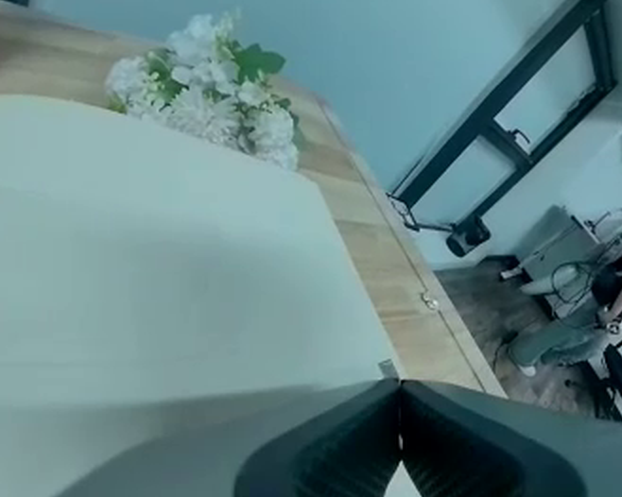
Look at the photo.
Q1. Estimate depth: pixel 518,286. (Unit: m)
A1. 2.28 meters

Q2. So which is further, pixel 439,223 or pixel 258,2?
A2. pixel 439,223

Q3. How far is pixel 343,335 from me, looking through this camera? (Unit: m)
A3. 0.14 meters

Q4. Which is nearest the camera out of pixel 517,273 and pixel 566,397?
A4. pixel 566,397

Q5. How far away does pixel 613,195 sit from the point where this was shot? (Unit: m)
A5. 1.59 meters

